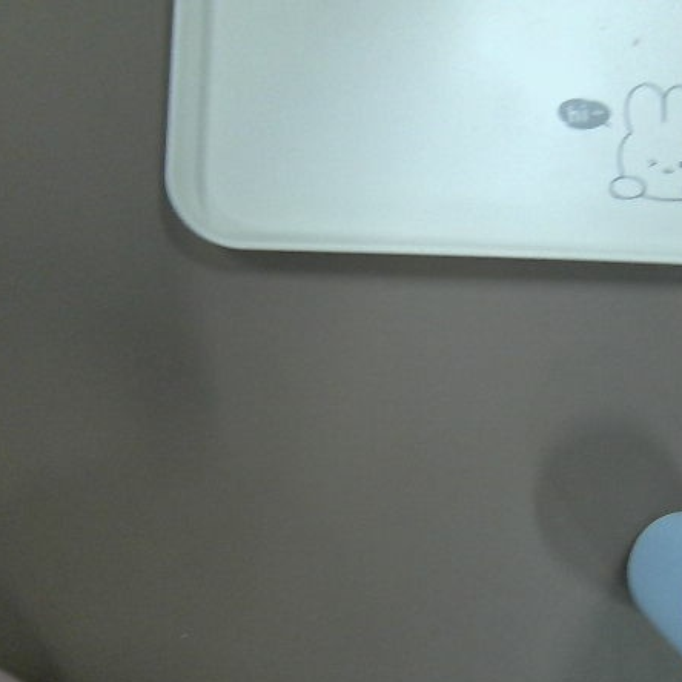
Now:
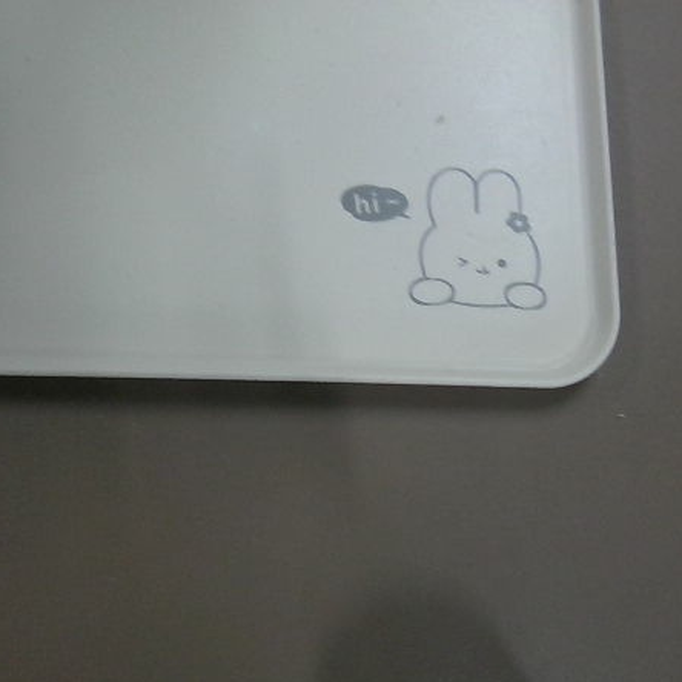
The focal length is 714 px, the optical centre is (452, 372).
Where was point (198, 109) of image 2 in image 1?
[446, 33]
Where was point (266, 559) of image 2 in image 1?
[507, 391]
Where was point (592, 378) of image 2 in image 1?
out of view
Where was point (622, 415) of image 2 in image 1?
out of view
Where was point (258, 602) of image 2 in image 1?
[502, 422]
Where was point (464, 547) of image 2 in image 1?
[650, 388]
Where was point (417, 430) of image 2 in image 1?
[615, 298]
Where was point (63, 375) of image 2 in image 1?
[364, 248]
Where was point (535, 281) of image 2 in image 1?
out of view
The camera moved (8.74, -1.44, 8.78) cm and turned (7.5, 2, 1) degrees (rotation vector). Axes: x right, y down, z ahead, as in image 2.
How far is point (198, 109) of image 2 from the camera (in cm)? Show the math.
In image 1: (446, 33)
Lens distortion: small
With the camera's turn undone = (446, 33) rotated by (-7.5, -2, -1) degrees = (417, 141)
Shift in x = 417 - 198 = 219 px
Pixels from centre = 417 - 452 = -35 px
Depth = (focal length * move right - pixels from centre * move ahead) / shift = (714 * 8.74 - (-35) * 8.78) / 219 = (6240.36 - (-307.3)) / 219 = 6547.66 / 219 = 29.9 cm
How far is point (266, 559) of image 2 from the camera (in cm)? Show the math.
In image 1: (507, 391)
Lens distortion: small
With the camera's turn undone = (507, 391) rotated by (-7.5, -2, -1) degrees = (484, 485)
Shift in x = 484 - 266 = 218 px
Pixels from centre = 484 - 452 = 32 px
Depth = (focal length * move right - pixels from centre * move ahead) / shift = (714 * 8.74 - 32 * 8.78) / 218 = (6240.36 - 280.96) / 218 = 5959.4 / 218 = 27.3 cm
